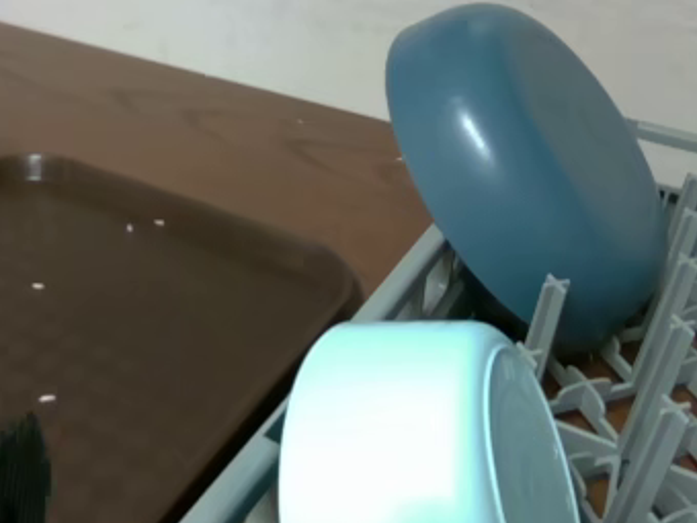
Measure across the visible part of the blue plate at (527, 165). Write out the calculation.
True span ≈ 17.8 cm
Opposite edges: (425, 20), (631, 315)
Apparent span = √((631 − 425)² + (315 − 20)²) = 360 px
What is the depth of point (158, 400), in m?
0.313
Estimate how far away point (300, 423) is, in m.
0.173
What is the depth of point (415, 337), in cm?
19.1
